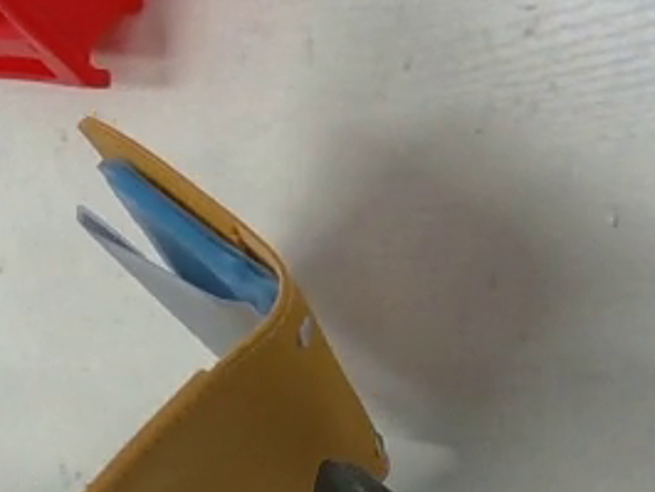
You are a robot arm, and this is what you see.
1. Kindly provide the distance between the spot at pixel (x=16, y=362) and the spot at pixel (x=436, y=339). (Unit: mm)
235
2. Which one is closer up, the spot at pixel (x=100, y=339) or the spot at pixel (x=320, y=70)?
spot at pixel (x=320, y=70)
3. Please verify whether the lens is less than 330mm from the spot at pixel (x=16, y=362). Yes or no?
no
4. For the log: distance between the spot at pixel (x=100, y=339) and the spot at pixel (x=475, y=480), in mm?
177
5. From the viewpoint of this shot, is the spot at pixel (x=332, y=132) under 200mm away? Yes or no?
no
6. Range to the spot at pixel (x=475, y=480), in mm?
287
